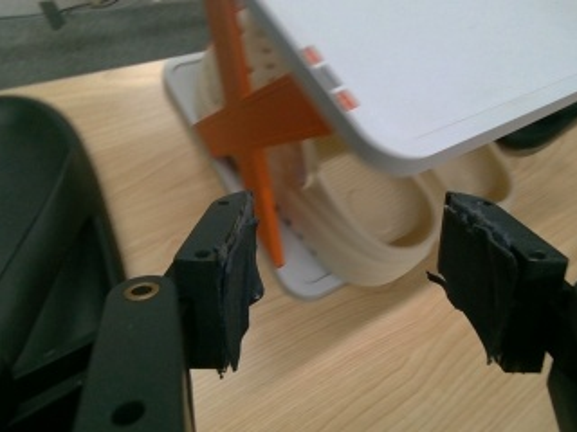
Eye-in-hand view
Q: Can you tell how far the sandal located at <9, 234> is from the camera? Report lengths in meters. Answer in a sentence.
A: In this image, the depth of the sandal located at <9, 234> is roughly 0.264 meters.
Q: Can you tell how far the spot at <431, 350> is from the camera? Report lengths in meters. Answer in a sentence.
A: In this image, the depth of the spot at <431, 350> is roughly 0.285 meters.
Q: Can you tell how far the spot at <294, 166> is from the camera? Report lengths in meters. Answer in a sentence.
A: In this image, the depth of the spot at <294, 166> is roughly 0.264 meters.
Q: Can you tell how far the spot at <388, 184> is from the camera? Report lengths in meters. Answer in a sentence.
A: In this image, the depth of the spot at <388, 184> is roughly 0.293 meters.
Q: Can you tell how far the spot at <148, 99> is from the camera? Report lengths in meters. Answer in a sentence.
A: In this image, the depth of the spot at <148, 99> is roughly 0.357 meters.
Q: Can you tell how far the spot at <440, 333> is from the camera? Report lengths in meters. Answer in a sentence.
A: In this image, the depth of the spot at <440, 333> is roughly 0.293 meters.
